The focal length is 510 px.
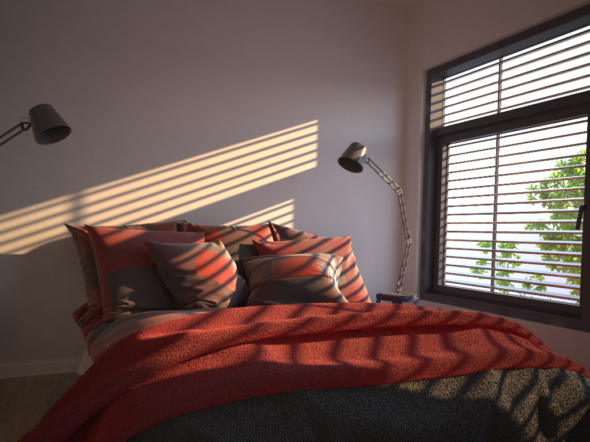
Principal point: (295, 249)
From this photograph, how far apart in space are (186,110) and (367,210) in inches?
66.4

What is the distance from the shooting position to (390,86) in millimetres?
4384

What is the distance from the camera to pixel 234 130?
3.79 m

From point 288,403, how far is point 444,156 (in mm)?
3227

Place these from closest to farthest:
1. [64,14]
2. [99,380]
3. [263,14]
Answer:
[99,380]
[64,14]
[263,14]

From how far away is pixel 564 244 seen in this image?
3.29 metres

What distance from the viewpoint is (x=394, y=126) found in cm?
442

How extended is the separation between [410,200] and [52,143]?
2837mm

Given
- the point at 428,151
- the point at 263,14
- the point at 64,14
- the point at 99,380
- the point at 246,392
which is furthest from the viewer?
the point at 428,151

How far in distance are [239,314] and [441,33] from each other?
10.3 feet

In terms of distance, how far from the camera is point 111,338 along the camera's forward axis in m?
2.41

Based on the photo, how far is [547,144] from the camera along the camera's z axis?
3405 millimetres

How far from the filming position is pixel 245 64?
3808 mm

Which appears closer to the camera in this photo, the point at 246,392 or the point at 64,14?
the point at 246,392

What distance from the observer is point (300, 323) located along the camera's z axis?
184 centimetres

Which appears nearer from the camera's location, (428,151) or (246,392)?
(246,392)

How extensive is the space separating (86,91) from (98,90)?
0.25 ft

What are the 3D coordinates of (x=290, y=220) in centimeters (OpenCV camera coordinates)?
(-4, -23, 402)

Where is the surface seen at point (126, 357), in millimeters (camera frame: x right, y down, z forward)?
(-618, 399, 1871)

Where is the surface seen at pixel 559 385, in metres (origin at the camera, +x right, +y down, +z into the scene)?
(1.06, 0.55, 2.04)

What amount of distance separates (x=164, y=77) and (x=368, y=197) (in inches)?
73.9

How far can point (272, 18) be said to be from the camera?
12.8 feet

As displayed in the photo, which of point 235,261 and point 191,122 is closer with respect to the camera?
point 235,261
